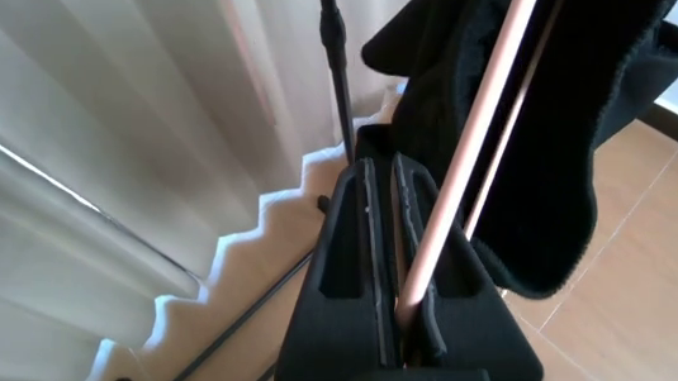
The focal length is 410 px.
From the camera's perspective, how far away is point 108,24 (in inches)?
25.37

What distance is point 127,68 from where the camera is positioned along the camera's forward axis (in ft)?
2.33

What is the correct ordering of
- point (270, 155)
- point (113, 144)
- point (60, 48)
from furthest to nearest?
point (270, 155) > point (113, 144) > point (60, 48)

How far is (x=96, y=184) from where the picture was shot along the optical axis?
2.607 feet

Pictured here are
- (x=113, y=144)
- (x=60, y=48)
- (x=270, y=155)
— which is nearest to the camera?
(x=60, y=48)

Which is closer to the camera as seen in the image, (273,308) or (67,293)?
(67,293)

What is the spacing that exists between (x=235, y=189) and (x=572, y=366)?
1.02 meters

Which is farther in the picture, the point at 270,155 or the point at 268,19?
the point at 270,155

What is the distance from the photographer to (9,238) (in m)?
0.72

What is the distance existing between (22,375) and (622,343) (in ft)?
4.88

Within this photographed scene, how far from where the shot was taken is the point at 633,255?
1.19 m

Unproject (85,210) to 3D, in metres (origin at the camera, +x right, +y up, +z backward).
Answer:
(-0.487, -0.039, -0.802)

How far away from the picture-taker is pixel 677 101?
4.177ft

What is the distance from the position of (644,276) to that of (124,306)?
56.73 inches

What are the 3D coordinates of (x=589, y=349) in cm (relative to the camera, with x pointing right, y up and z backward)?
(68.3, -43.5, -108.5)

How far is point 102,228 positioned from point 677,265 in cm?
151.7

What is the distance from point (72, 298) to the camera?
896 millimetres

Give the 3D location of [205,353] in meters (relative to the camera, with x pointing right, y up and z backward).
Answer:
(-0.375, -0.462, -1.170)

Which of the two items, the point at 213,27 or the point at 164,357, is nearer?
the point at 213,27

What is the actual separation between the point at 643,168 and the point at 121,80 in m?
1.51

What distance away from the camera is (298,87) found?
0.99 meters

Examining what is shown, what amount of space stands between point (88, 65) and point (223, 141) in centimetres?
33.9

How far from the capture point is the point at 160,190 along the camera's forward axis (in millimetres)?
925
